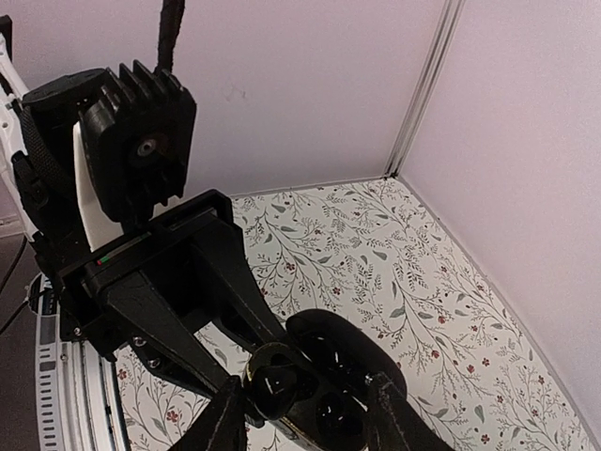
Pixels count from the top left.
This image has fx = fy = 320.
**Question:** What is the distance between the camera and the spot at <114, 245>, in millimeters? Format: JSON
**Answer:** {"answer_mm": 130}

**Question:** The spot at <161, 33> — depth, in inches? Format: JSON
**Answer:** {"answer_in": 4}

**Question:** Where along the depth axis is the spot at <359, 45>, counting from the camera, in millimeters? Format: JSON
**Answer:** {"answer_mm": 580}

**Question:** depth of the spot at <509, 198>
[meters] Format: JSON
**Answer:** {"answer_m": 0.56}

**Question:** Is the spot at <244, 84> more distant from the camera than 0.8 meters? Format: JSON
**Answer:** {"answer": false}

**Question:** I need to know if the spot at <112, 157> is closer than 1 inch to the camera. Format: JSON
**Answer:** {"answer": false}

